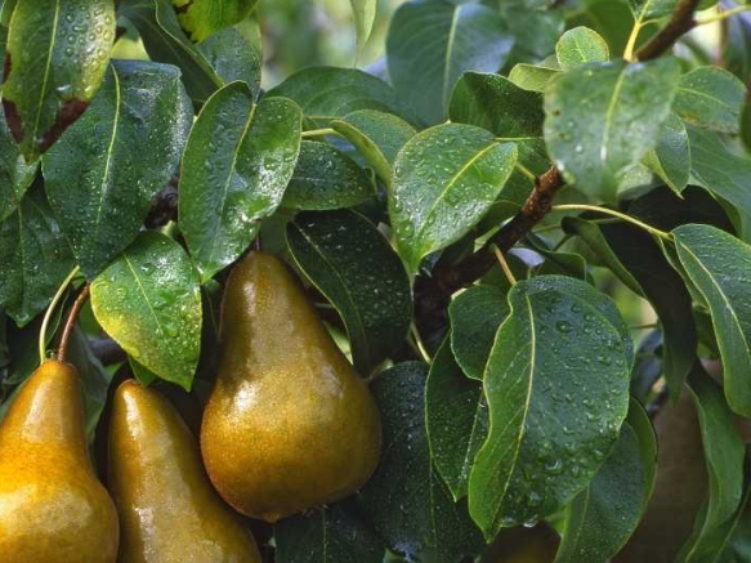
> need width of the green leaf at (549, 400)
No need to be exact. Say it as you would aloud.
two inches
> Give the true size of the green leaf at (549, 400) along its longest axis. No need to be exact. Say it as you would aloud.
three inches
